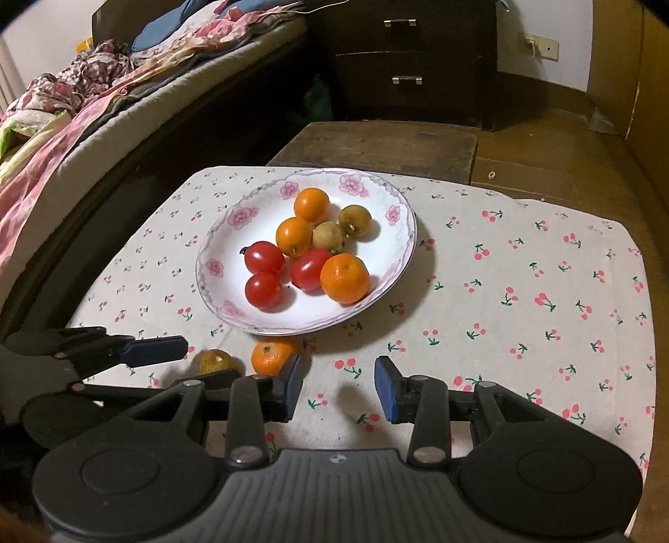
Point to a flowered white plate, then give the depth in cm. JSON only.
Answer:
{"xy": [376, 247], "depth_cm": 25.4}

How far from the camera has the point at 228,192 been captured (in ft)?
1.208

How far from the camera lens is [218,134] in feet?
1.767

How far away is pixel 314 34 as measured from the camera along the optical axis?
2.365 feet

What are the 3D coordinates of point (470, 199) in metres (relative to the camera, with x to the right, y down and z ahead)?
(0.125, -0.086, 0.267)

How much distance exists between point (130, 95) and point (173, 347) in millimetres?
460

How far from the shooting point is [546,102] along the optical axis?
898 mm

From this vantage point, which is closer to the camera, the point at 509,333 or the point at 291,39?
the point at 509,333

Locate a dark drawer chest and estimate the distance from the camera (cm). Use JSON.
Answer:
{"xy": [402, 59], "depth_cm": 72.8}

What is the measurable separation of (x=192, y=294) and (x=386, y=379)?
0.750 feet

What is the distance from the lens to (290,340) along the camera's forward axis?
0.208 meters

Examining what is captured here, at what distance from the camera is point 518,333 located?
192mm

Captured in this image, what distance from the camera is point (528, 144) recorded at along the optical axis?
2.511ft

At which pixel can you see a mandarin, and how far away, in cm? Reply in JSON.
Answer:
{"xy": [271, 355], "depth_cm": 19.9}

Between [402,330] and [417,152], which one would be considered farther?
[417,152]

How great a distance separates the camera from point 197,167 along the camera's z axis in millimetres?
509

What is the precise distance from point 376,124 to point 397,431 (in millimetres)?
431

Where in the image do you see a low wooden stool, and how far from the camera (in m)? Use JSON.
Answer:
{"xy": [376, 142], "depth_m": 0.395}

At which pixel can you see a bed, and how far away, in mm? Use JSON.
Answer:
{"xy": [104, 96], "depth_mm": 354}

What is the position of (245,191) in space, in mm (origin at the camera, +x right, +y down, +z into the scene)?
(-115, -123, 361)

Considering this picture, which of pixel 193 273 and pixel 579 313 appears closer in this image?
pixel 579 313

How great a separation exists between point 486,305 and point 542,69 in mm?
1292

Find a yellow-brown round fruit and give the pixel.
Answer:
[215,361]
